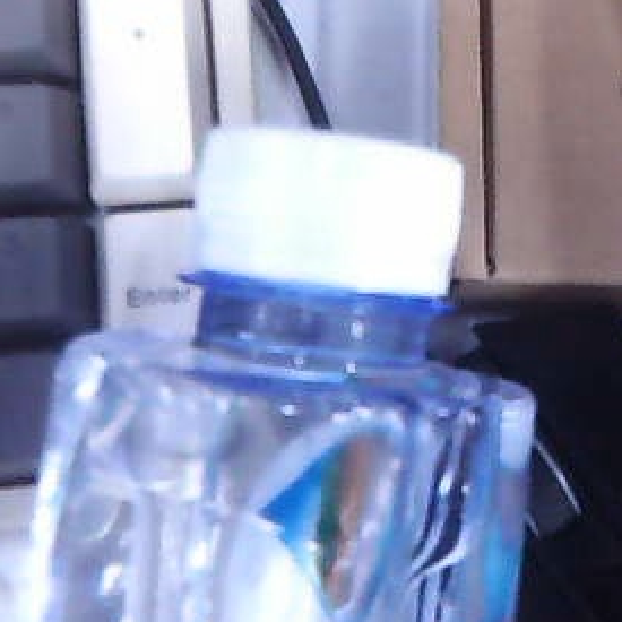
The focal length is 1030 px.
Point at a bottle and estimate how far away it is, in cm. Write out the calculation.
Location: (277, 566)
Endpoints: (50, 432), (524, 479)
Span in the image = sqrt((524 - 50)^2 + (479 - 432)^2) = 476 px
Real span ≈ 5.2 cm
Distance = focal length * real span / span in the image = 1030 * 5.2 / 476 = 11.3 cm
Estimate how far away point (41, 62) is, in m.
0.146
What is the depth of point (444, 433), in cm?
11.0
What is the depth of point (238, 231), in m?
0.111
